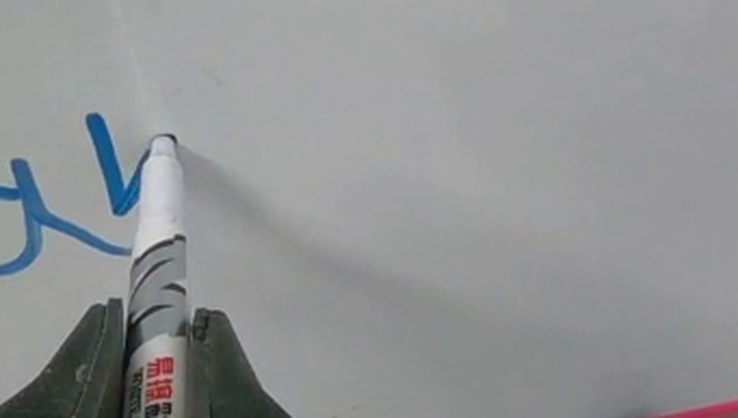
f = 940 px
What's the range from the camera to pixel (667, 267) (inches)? roughly 10 inches
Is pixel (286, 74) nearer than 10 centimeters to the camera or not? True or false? false
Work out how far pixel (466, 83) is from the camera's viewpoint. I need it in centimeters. roughly 19 centimeters
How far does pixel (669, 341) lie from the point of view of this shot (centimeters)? roughly 27 centimeters
